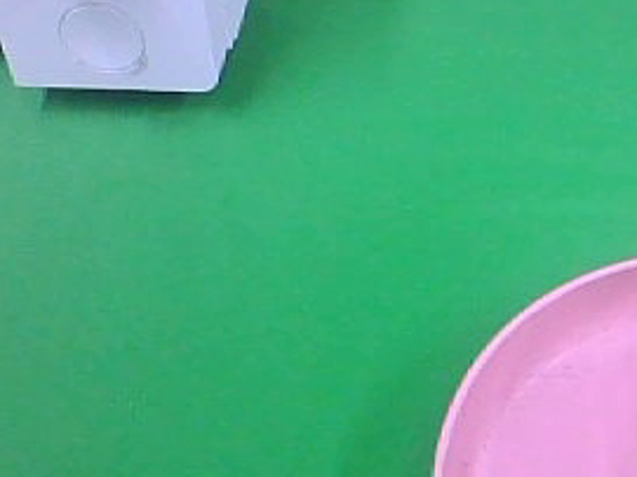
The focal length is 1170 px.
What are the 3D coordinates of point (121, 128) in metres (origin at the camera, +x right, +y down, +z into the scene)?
(-0.086, -0.049, 0.532)

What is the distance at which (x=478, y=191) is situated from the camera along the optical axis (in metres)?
0.484

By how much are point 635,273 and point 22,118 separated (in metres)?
0.283

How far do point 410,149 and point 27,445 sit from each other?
0.649 feet

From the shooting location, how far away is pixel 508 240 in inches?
18.30

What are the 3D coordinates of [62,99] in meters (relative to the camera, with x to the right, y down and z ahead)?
(-0.114, -0.062, 0.547)

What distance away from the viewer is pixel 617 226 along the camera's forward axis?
46.4 cm

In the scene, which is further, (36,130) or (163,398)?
(36,130)

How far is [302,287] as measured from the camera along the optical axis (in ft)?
1.501

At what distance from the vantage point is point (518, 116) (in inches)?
20.21

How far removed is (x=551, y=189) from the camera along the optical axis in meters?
0.482

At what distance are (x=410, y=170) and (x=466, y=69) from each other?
0.071m

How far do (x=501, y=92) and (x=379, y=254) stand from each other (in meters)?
0.110

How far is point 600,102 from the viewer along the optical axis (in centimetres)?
51.6

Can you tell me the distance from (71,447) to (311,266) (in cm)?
11.3

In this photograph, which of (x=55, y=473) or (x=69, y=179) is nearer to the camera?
(x=55, y=473)

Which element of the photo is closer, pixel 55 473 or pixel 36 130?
pixel 55 473

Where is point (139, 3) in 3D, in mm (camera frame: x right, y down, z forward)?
(-73, -97, 498)

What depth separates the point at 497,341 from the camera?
0.394 meters

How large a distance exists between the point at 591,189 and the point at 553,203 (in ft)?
0.058

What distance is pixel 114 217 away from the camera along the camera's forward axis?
0.493 metres
